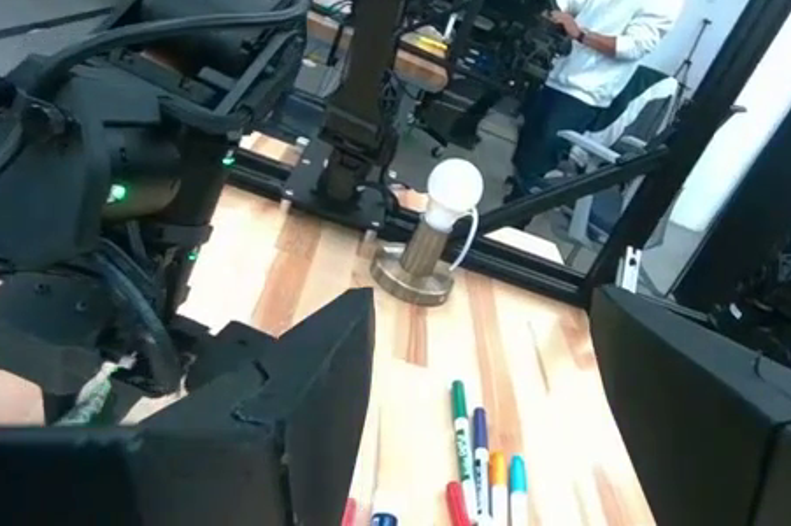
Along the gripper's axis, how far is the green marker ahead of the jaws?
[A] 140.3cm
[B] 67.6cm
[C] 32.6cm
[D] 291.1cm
C

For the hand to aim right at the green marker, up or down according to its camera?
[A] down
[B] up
A

